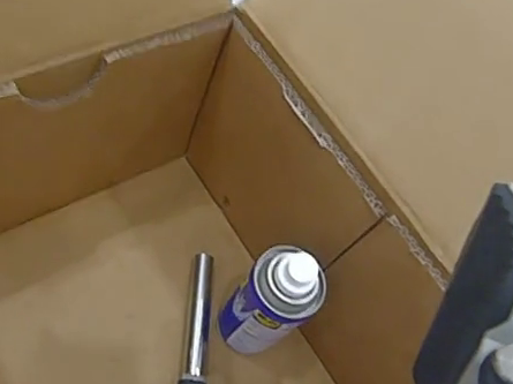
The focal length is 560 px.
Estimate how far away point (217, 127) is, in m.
0.393
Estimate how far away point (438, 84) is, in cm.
28.3
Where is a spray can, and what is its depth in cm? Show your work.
Pixel: (274, 300)
Opposite edges: (248, 277), (297, 326)
Span in the image = √((297 - 248)² + (326 - 277)²) = 69 px
Real span ≈ 3.8 cm
Depth = focal length × real span / span in the image = 560 × 3.8 / 69 = 30.8 cm
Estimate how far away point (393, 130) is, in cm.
28.8
